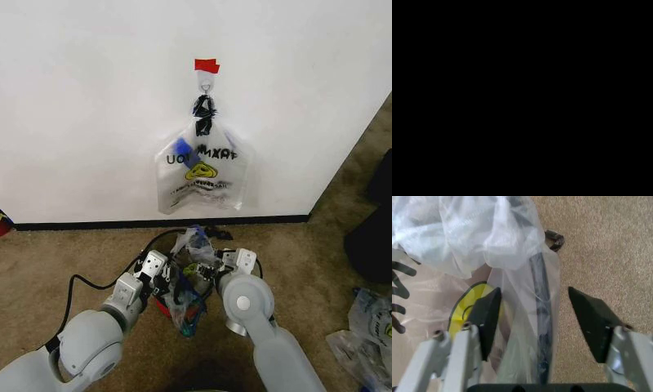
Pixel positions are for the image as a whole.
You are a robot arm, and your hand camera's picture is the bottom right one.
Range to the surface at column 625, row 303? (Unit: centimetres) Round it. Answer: About 28 centimeters.
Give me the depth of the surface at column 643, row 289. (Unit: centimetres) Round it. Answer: About 27 centimeters.
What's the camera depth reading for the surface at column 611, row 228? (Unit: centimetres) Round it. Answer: About 29 centimeters.
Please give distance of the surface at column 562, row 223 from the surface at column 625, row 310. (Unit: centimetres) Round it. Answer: About 20 centimeters.
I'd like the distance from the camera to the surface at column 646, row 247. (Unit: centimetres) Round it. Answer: About 27 centimeters.
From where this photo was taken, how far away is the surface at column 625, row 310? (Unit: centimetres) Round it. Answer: About 27 centimeters.
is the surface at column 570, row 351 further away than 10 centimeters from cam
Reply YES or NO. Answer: YES.
